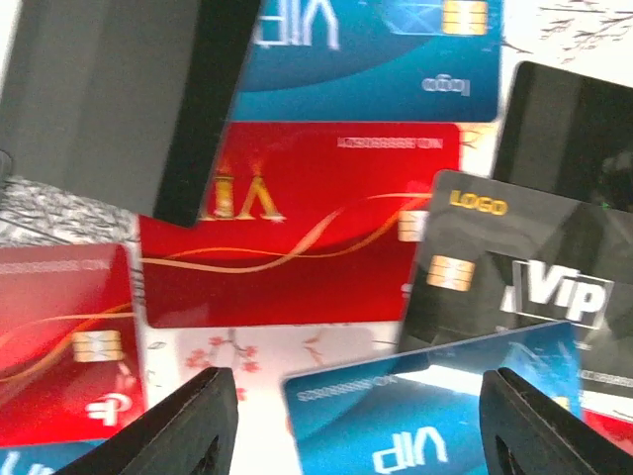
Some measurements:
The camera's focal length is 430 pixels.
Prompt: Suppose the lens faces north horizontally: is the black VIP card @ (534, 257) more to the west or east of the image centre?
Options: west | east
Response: east

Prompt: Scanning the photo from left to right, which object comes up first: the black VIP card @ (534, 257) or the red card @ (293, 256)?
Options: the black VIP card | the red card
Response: the red card

